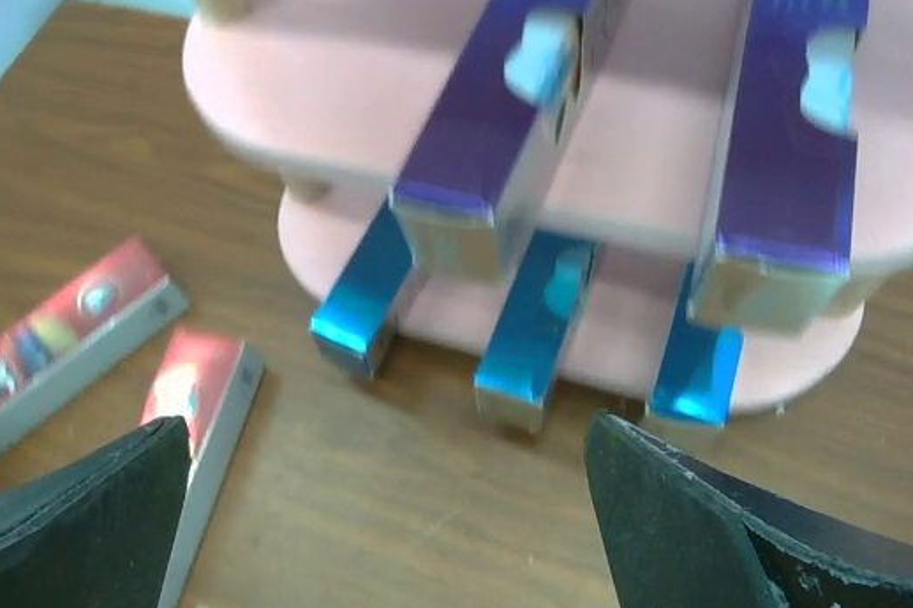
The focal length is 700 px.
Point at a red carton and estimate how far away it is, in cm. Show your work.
Location: (11, 386)
Endpoints: (23, 320), (79, 392)
Span in pixels = sqrt((79 - 23)^2 + (392 - 320)^2) = 91 px
Physical span ≈ 6.7 cm
Distance from the camera = focal length * physical span / span in pixels = 700 * 6.7 / 91 = 51.5 cm
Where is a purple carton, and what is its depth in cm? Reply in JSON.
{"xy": [774, 251], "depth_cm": 21.5}
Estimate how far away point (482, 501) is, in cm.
43.7
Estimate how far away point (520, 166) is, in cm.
25.2
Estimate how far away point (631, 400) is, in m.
0.448
